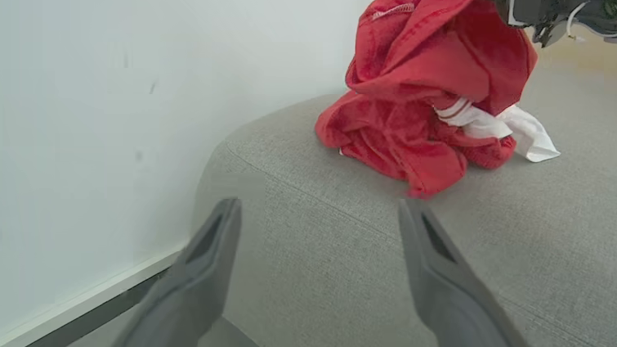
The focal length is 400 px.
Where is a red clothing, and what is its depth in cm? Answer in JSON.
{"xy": [441, 53], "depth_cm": 33.7}
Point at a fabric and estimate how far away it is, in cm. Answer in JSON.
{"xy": [575, 229], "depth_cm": 36.4}
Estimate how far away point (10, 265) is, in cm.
44.8
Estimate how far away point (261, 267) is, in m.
0.430
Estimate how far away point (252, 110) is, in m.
0.681
